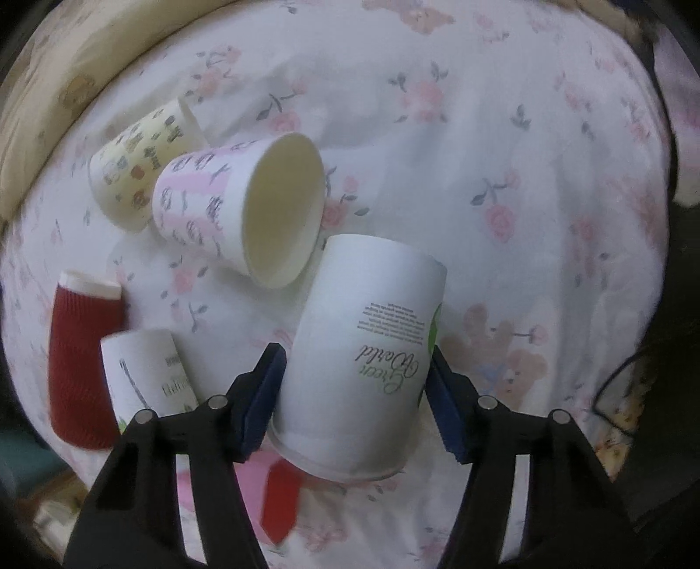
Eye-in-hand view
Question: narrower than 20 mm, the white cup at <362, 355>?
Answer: No.

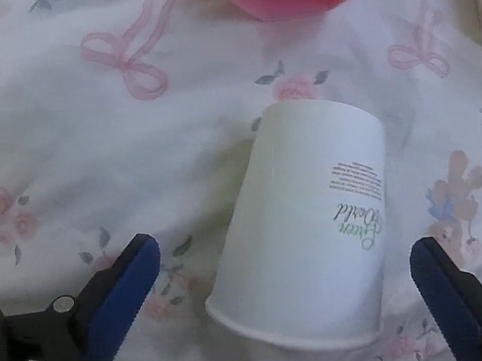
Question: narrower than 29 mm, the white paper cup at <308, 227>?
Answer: No.

